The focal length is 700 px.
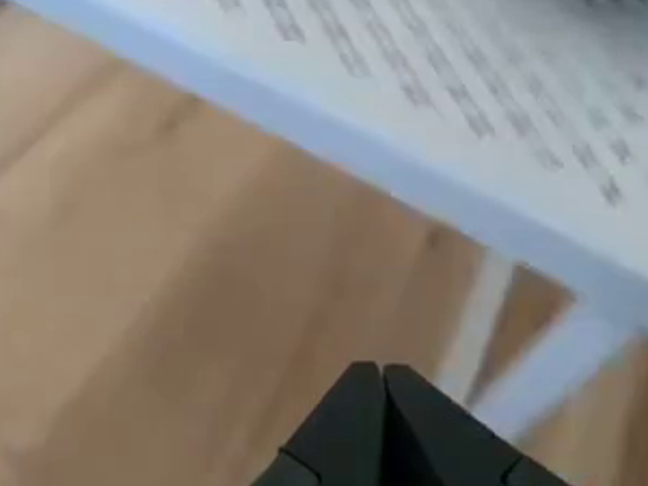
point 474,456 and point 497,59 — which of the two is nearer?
point 474,456

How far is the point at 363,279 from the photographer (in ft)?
1.041

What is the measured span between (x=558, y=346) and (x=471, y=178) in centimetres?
5.1

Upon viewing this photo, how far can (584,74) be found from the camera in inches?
7.02

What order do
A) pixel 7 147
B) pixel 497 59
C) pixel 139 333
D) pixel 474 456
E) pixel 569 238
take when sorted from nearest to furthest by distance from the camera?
pixel 474 456
pixel 569 238
pixel 497 59
pixel 139 333
pixel 7 147

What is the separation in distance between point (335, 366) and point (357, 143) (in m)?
0.156

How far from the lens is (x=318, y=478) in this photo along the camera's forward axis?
0.067 metres

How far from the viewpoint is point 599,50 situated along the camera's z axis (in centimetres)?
18.7

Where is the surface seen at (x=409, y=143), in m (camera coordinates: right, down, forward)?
(0.018, -0.020, 0.146)

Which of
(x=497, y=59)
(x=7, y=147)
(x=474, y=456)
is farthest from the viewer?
(x=7, y=147)

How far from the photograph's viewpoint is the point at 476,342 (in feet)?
1.019

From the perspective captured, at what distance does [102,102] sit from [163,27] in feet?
0.688

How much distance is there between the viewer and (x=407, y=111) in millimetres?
153

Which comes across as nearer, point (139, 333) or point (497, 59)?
point (497, 59)

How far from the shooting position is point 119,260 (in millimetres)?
293

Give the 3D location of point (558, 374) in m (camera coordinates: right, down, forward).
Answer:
(0.058, 0.033, 0.171)

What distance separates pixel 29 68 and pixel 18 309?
14.0cm

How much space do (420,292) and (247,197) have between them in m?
0.092

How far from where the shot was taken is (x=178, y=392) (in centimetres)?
26.2

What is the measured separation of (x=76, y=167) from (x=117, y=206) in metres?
0.029

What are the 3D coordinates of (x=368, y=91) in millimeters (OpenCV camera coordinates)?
(10, -33, 154)

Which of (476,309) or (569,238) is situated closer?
(569,238)

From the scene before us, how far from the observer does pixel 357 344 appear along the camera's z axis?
0.295m
